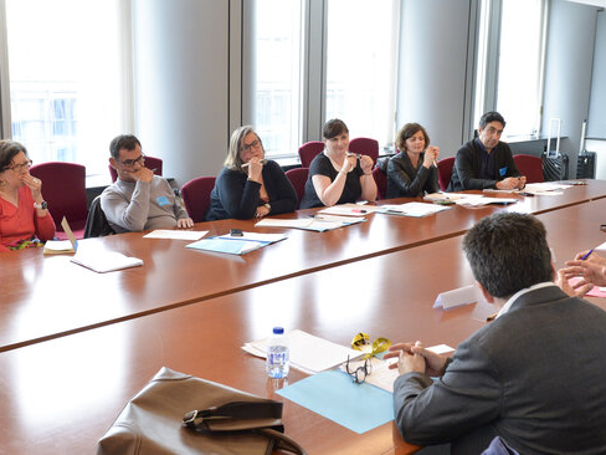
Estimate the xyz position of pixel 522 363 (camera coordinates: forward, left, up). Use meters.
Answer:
(1.57, -0.47, -0.29)

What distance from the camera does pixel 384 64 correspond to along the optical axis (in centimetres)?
859

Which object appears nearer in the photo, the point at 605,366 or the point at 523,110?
the point at 605,366

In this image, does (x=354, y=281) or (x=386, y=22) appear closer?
(x=354, y=281)

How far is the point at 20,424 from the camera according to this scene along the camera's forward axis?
1.70m

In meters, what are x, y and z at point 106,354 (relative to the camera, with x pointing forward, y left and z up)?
(2.15, 0.59, -0.38)

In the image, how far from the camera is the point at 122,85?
19.9 ft

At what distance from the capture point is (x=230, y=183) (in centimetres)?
450

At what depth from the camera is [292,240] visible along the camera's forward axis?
378cm

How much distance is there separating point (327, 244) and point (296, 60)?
430 cm

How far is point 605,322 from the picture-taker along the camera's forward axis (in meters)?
1.71

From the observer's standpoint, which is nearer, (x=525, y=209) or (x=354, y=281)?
(x=354, y=281)

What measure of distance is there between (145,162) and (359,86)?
3599 millimetres

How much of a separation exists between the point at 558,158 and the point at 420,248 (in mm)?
7662

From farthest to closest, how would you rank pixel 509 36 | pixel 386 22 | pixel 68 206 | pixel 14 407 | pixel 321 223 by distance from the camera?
pixel 509 36, pixel 386 22, pixel 68 206, pixel 321 223, pixel 14 407

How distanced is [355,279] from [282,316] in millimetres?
602

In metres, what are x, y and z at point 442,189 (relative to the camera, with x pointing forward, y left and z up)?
(6.47, -1.23, 0.33)

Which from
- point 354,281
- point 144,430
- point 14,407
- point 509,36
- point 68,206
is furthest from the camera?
point 509,36

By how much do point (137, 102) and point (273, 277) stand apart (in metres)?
3.62

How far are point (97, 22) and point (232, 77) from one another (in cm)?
120

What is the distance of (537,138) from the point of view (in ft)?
36.4

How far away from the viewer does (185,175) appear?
6017 millimetres

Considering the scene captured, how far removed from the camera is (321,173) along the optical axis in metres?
5.11
